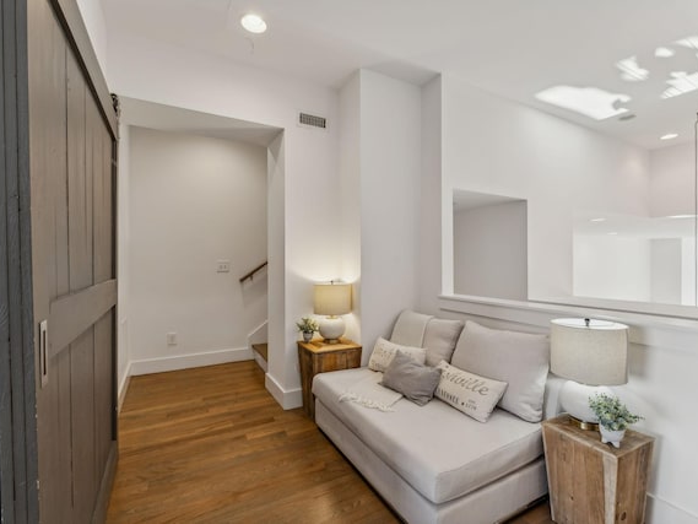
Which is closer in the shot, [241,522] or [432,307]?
[241,522]

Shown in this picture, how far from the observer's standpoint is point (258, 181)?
4.64 metres

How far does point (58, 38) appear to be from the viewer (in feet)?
3.39

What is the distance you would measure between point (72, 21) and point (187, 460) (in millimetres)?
2398

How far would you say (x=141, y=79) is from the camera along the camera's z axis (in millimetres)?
2638

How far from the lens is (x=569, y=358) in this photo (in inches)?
68.3

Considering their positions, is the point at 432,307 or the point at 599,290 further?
the point at 599,290

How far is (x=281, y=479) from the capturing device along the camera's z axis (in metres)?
2.08

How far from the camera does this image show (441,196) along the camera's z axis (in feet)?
10.1

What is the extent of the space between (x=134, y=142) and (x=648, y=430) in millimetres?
5084

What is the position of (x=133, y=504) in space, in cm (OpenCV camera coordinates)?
(-116, 131, 189)

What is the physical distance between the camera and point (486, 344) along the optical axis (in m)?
2.24

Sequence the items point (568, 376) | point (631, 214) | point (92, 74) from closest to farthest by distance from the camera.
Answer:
point (92, 74)
point (568, 376)
point (631, 214)

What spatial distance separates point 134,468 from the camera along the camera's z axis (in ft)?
7.29

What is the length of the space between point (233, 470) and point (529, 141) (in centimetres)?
406

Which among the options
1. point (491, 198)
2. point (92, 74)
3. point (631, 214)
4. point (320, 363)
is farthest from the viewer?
point (631, 214)

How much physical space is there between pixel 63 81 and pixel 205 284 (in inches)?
137

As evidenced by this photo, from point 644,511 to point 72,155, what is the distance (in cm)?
296

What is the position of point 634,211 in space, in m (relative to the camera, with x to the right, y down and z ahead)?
(4.11, -0.72, 4.74)

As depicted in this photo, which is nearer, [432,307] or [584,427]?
[584,427]

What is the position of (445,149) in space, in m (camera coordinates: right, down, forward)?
(0.89, -1.03, 3.09)

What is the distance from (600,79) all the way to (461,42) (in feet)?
4.98

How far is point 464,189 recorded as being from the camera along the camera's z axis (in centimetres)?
322
